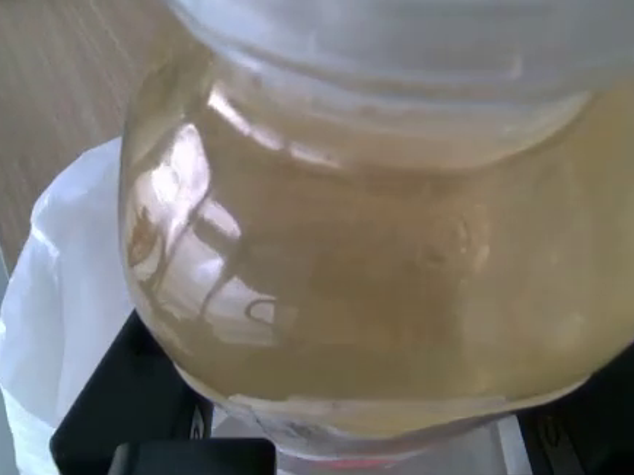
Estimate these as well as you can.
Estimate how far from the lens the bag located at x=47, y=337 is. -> 156 millimeters
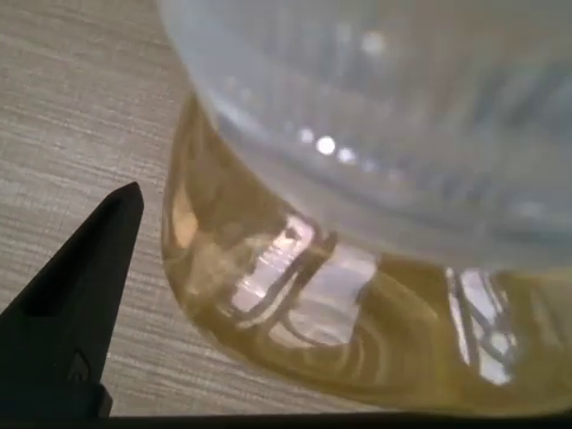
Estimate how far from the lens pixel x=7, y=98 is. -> 193 millimeters
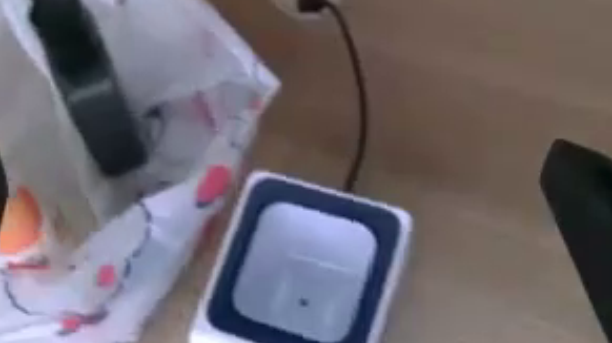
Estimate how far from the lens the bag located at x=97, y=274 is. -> 363 millimeters
